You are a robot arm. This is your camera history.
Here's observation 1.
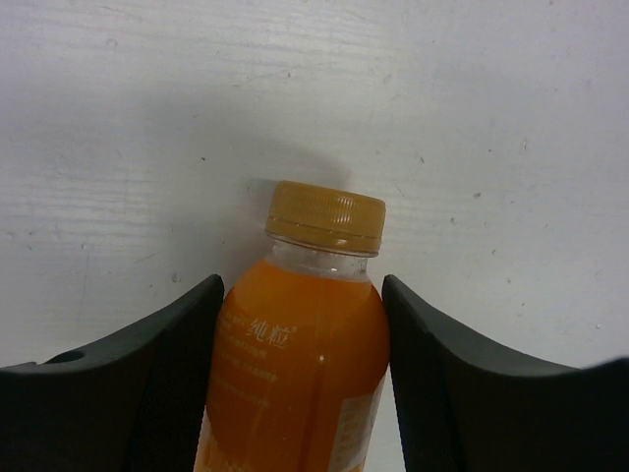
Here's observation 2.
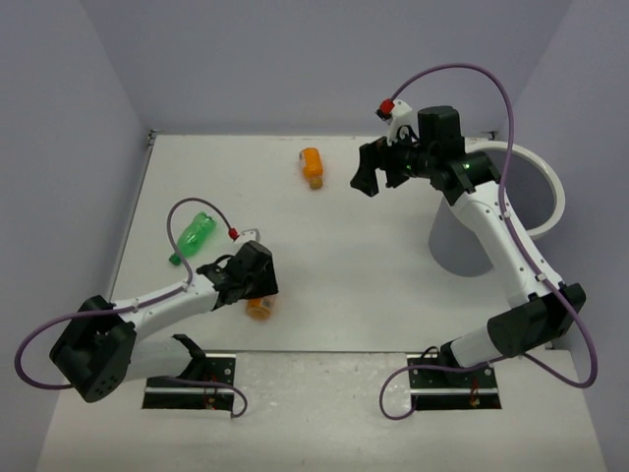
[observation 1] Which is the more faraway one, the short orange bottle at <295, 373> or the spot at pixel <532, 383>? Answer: the short orange bottle at <295, 373>
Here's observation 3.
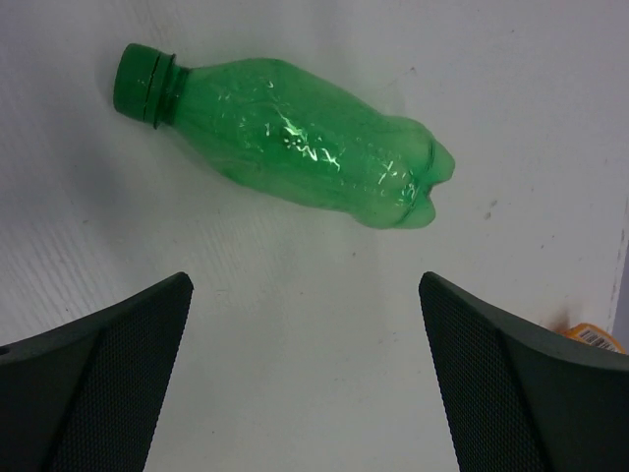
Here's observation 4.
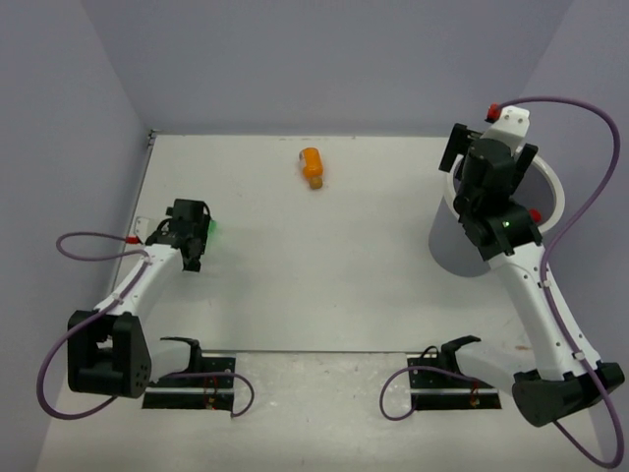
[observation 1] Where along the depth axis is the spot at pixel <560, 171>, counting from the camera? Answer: 0.177 meters
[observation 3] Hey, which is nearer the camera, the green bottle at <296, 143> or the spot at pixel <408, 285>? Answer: the green bottle at <296, 143>
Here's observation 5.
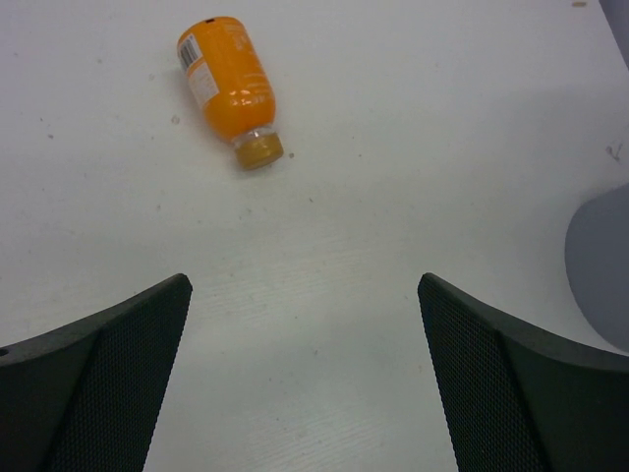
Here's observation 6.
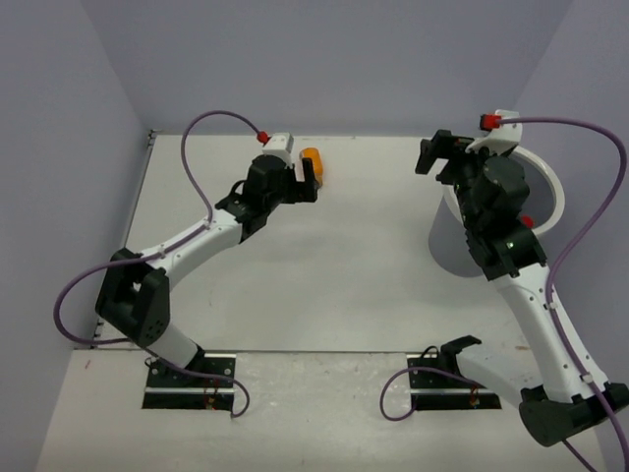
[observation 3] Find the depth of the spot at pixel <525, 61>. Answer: 0.282 meters
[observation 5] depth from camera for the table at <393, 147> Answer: 0.402 meters
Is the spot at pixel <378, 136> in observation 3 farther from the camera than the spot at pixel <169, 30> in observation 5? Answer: nope
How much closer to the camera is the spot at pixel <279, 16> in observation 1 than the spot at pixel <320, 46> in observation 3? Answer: 0.075 meters
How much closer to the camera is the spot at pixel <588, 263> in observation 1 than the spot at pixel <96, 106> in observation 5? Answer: 0.124 meters
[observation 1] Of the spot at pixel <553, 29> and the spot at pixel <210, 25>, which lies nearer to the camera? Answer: the spot at pixel <210, 25>
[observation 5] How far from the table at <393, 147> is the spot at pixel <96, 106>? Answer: 0.280 meters
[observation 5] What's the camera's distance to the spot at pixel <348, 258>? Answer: 0.358 meters
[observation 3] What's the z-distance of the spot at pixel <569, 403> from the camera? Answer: 0.061 meters
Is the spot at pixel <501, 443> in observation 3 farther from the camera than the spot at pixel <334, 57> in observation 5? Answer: nope
